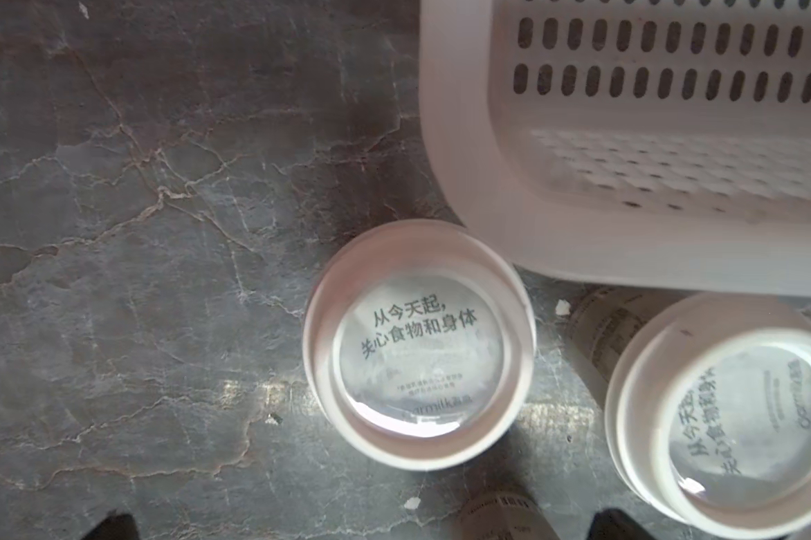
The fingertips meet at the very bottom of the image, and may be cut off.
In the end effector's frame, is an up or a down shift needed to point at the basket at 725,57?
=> It's up in the gripper's frame.
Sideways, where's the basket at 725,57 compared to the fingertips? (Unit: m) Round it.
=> Looks like 0.14 m to the right.
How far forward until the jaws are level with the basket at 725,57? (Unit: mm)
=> It's 139 mm.
